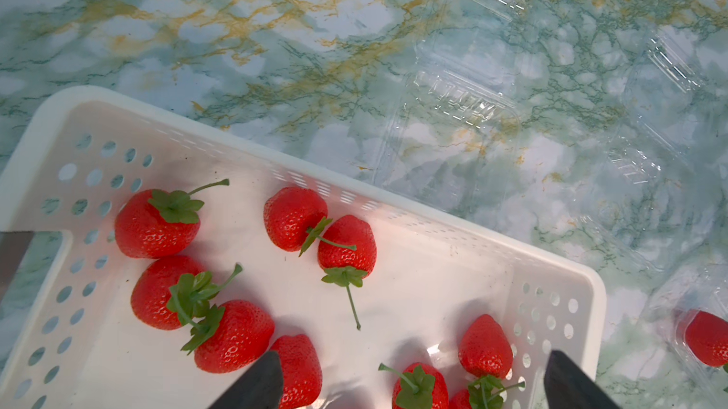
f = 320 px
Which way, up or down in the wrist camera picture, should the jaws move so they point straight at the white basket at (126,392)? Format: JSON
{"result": "down"}
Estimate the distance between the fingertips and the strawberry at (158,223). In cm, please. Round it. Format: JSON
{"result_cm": 17}
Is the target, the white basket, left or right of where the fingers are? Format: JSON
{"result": "left"}
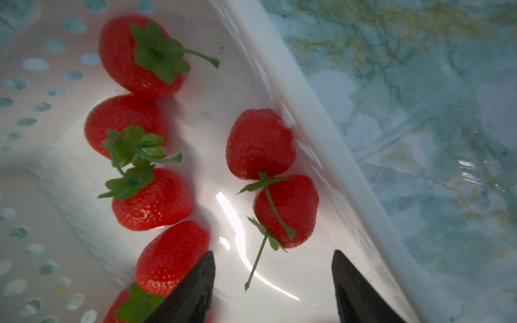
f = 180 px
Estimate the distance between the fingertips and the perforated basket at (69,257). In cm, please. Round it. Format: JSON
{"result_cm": 17}
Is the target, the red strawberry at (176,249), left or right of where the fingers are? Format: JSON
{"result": "left"}
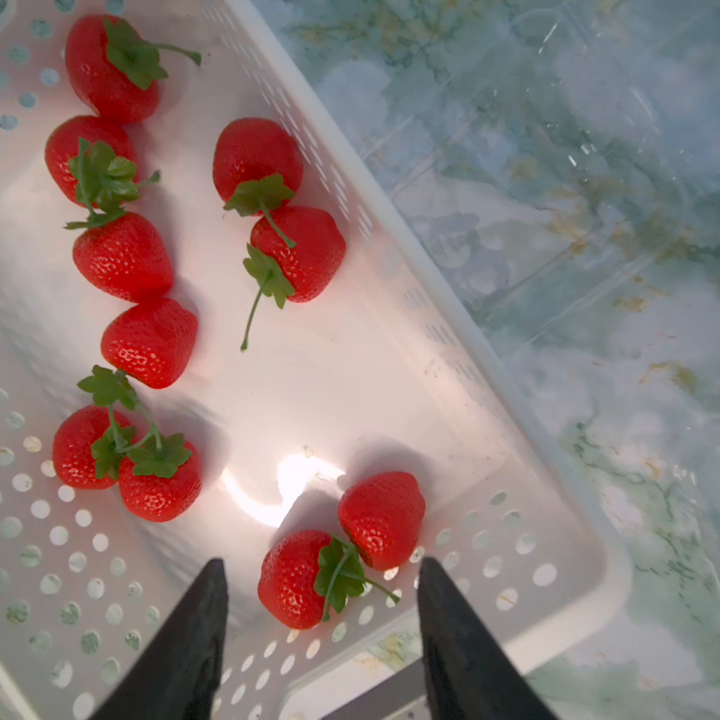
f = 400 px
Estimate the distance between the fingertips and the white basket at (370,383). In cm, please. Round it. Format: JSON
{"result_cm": 12}
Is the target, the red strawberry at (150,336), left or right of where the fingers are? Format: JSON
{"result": "left"}
